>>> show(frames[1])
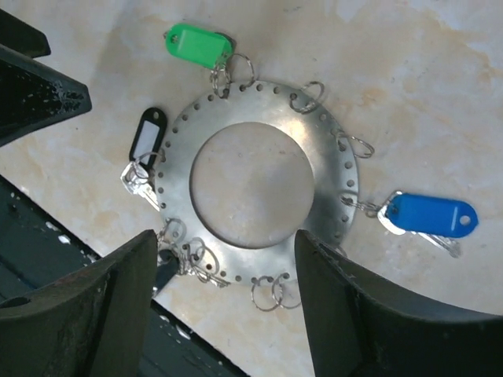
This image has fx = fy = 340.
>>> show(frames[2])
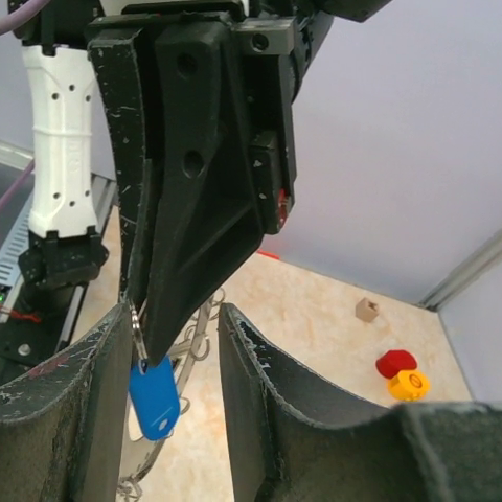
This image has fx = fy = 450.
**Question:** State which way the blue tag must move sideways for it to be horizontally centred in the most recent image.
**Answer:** Right

